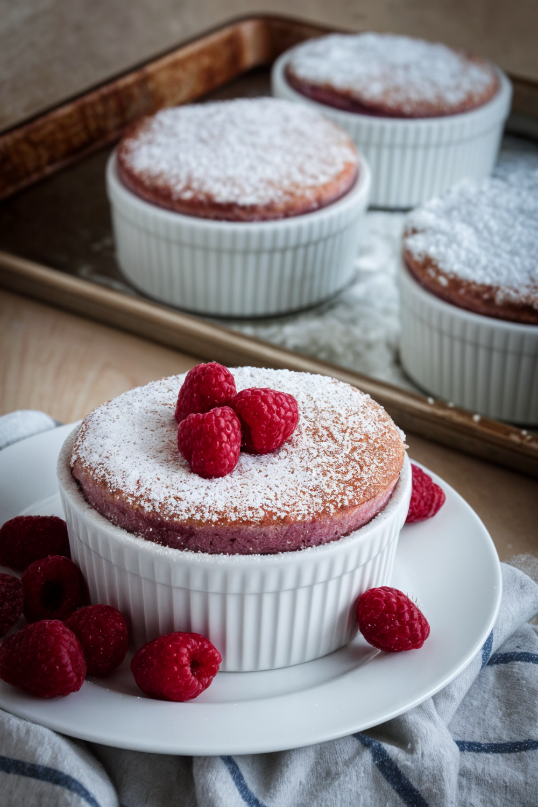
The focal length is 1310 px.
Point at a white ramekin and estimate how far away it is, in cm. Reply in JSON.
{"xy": [235, 585], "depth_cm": 33.1}
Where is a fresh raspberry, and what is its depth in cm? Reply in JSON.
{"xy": [176, 666], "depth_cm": 32.5}
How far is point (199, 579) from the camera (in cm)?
33.0
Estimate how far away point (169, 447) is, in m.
0.352
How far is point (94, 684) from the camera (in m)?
0.332
